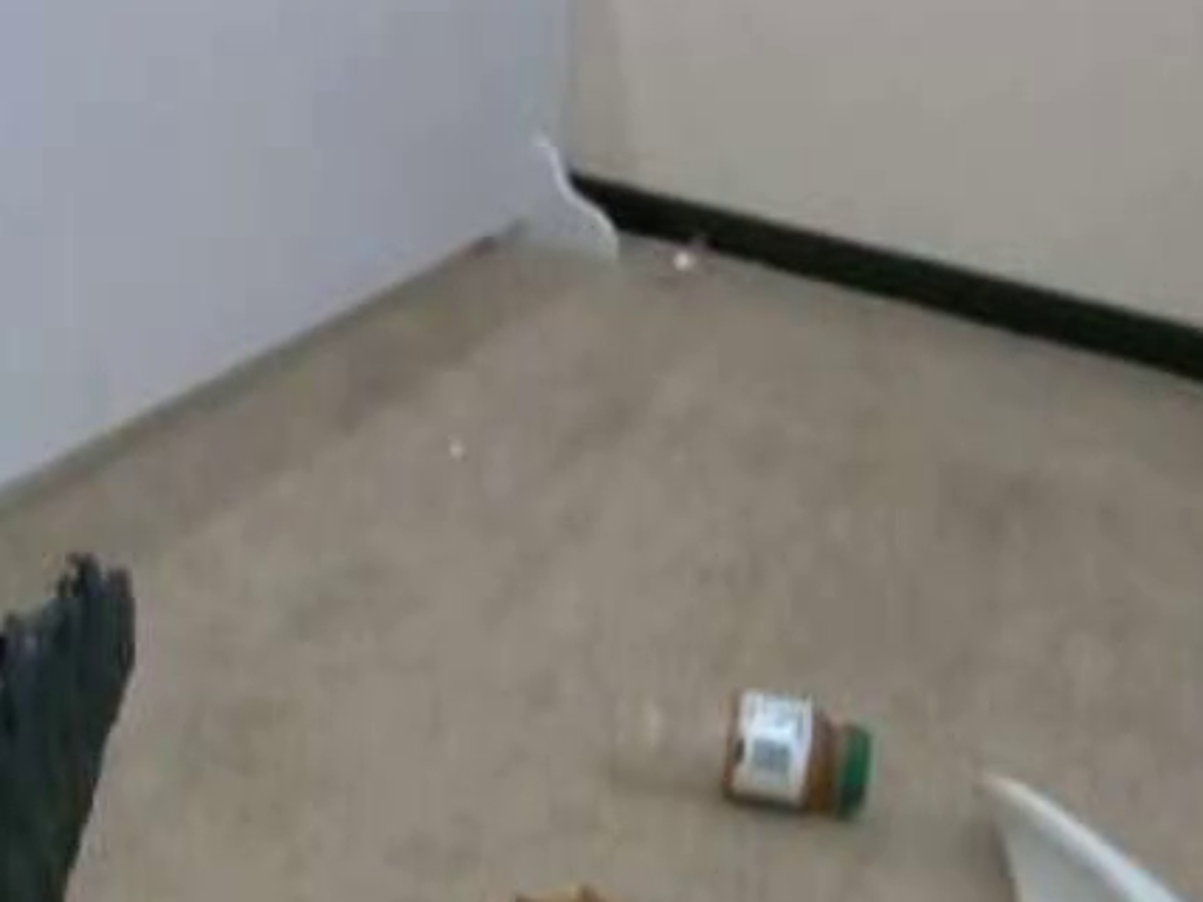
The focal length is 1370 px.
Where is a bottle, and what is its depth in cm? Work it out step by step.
Location: (776, 756)
Opposite edges: (728, 744), (873, 768)
Apparent size = √((873 - 728)² + (768 - 744)²) = 147 px
True size ≈ 9.4 cm
Distance from the camera = focal length · true size / apparent size = 1370 · 9.4 / 147 = 87.6 cm
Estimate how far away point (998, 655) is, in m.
1.095
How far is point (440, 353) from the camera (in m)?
1.496
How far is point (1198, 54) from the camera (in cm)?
155.9
